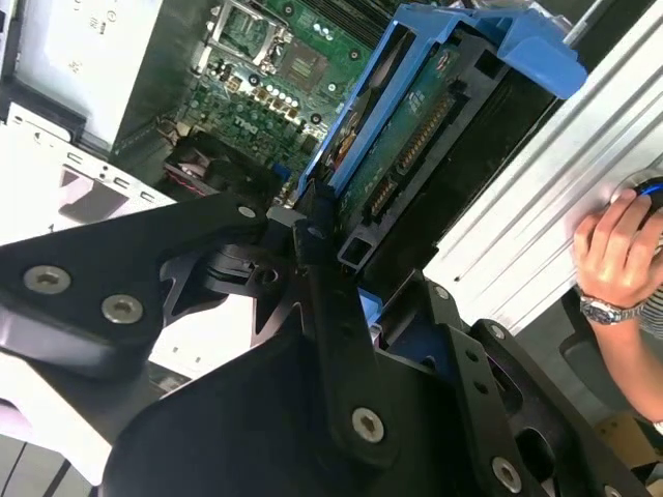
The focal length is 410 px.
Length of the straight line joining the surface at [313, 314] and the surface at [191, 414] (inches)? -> 1.2 inches.
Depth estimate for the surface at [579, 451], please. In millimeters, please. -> 88 millimeters.
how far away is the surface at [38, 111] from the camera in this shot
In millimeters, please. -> 297 millimeters.
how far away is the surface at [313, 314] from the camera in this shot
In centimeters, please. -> 8.4 centimeters.
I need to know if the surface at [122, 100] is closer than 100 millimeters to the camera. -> No.
